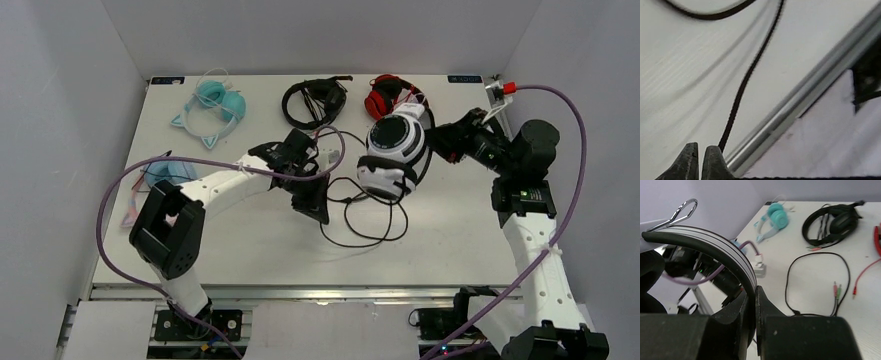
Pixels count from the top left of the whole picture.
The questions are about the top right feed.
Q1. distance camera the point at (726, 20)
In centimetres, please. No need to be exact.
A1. 23 cm, roughly.

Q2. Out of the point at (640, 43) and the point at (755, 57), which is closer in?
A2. the point at (640, 43)

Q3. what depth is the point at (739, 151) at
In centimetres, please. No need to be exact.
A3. Depth: 30 cm.

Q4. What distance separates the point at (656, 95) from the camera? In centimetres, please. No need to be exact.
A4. Close to 21 cm.

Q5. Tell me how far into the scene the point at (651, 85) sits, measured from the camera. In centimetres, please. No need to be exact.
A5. Looks like 20 cm.

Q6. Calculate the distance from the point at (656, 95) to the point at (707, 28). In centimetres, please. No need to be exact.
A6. That's roughly 6 cm.

